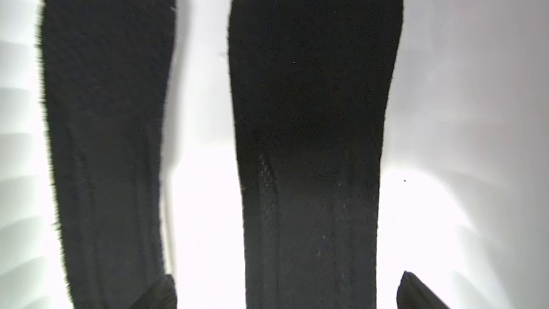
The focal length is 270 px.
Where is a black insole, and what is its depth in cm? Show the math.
Pixel: (109, 11)
Edges: (47, 115), (162, 115)
Size in the image = 162 - 47 = 115 px
Real size ≈ 5.9 cm
Depth = focal length × real size / size in the image = 270 × 5.9 / 115 = 13.9 cm
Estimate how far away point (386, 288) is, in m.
0.146
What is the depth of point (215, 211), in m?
0.148
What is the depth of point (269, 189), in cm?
13.0
